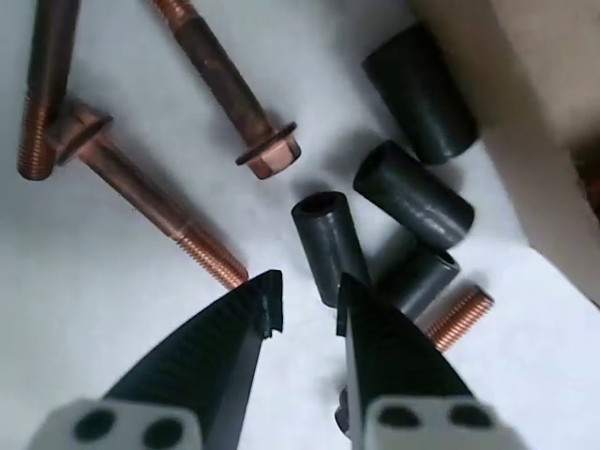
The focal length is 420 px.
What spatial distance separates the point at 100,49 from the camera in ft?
0.40

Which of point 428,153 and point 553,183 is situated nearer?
point 553,183

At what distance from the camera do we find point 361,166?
0.431 feet

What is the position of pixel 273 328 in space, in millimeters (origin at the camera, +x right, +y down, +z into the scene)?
(-10, 30, 121)

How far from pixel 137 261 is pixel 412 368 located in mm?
102

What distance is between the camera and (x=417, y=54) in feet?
0.35

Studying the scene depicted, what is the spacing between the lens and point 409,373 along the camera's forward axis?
8.8 cm

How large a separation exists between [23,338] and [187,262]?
0.244 ft

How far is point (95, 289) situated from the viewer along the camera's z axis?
0.498ft

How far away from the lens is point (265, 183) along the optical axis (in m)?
0.14

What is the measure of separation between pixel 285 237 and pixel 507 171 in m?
0.07

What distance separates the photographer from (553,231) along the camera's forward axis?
0.12 meters

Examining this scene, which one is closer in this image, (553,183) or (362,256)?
(553,183)

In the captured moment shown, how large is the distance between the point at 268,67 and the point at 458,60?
5.2cm

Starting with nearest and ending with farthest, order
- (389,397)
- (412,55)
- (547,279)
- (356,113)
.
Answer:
(389,397) → (412,55) → (356,113) → (547,279)

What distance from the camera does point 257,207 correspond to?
13.9 centimetres

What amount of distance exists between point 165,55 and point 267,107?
3.2 centimetres

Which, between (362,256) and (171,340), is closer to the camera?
(171,340)

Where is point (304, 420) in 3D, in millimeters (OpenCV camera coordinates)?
(-2, 81, 177)

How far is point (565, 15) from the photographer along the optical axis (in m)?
0.11

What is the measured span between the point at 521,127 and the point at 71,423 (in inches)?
4.17

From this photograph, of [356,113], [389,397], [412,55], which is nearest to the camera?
[389,397]

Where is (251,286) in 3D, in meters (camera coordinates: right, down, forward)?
(-0.016, 0.017, 0.120)
